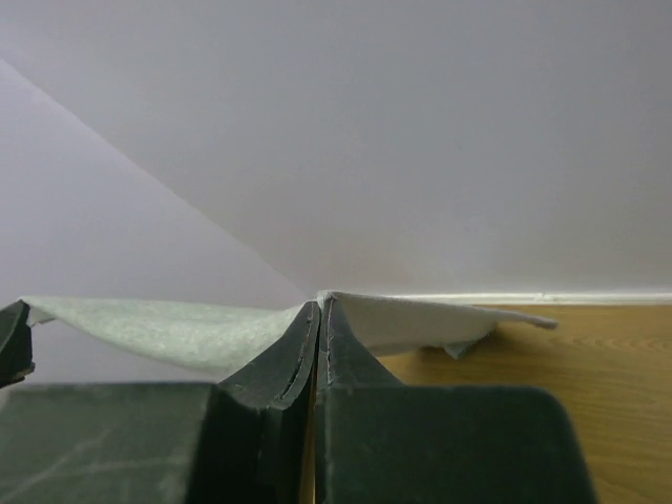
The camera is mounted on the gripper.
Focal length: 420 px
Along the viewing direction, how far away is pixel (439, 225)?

Around 25 inches

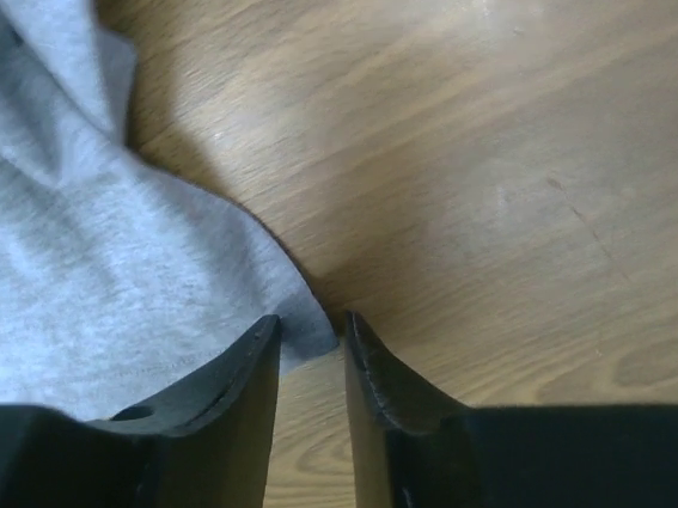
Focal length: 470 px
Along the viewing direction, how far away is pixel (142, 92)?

Around 5 inches

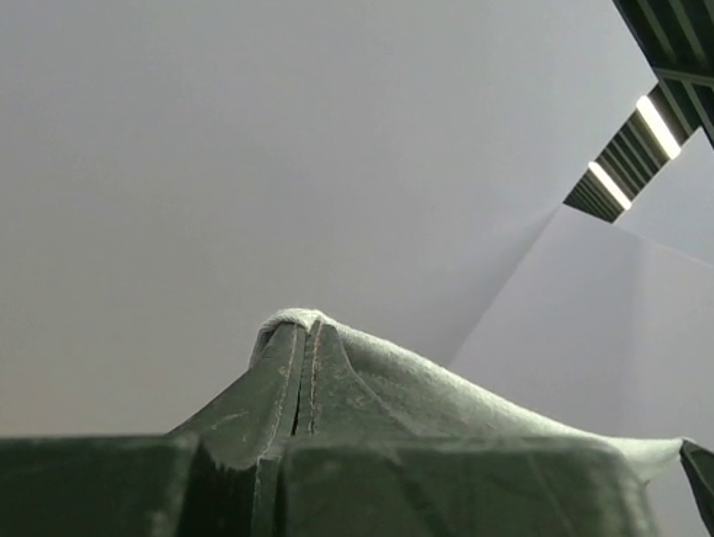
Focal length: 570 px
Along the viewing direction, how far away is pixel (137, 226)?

Around 27 inches

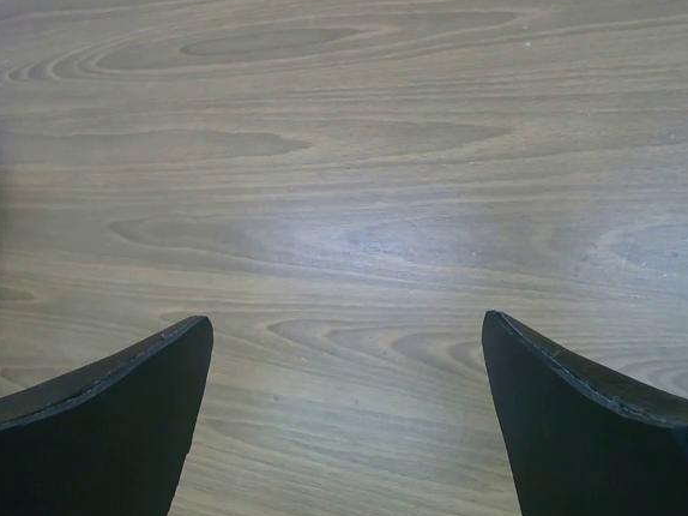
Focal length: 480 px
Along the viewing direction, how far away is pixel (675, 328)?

Around 9 inches

